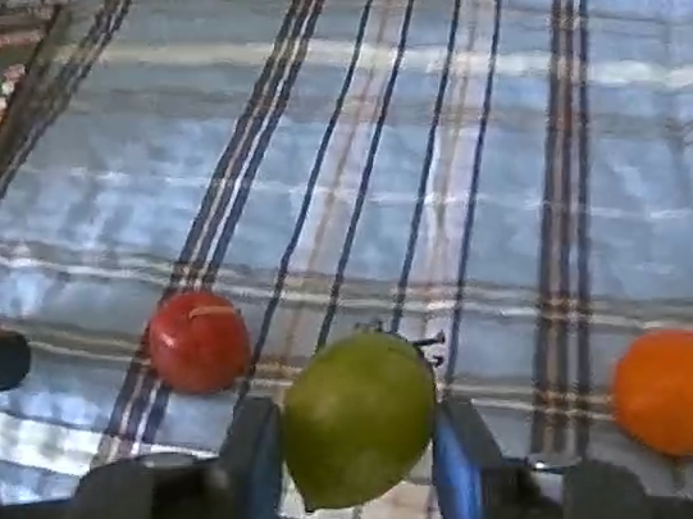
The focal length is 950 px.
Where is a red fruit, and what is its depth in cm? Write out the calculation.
Pixel: (196, 338)
Opposite edges: (181, 292), (214, 391)
Span in the image = √((214 − 181)² + (391 − 292)²) = 104 px
True span ≈ 3.1 cm
Distance from the camera = focal length × true span ÷ span in the image = 950 × 3.1 ÷ 104 = 28.3 cm
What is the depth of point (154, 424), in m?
0.278
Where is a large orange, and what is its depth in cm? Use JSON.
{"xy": [680, 385], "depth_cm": 23.5}
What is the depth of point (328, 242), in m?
0.335
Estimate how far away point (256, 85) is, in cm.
41.7
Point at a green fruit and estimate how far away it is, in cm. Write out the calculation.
Pixel: (360, 408)
Opposite edges: (354, 334), (363, 503)
Span in the image = √((363 − 354)² + (503 − 334)²) = 169 px
True span ≈ 2.7 cm
Distance from the camera = focal length × true span ÷ span in the image = 950 × 2.7 ÷ 169 = 15.2 cm
